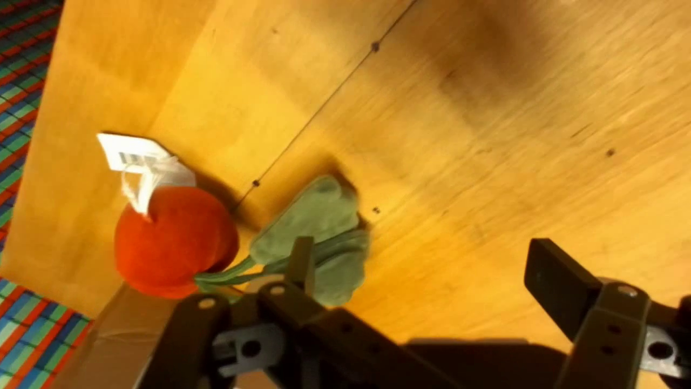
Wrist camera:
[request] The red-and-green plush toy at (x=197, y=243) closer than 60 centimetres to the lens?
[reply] Yes.
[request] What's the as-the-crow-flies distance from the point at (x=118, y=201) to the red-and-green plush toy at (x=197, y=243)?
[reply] 11.9 centimetres.
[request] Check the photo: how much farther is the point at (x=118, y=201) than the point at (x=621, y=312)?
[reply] 22.2 centimetres.
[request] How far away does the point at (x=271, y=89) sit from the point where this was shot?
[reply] 23.3 centimetres.
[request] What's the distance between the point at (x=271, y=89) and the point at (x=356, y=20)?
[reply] 6.5 centimetres.
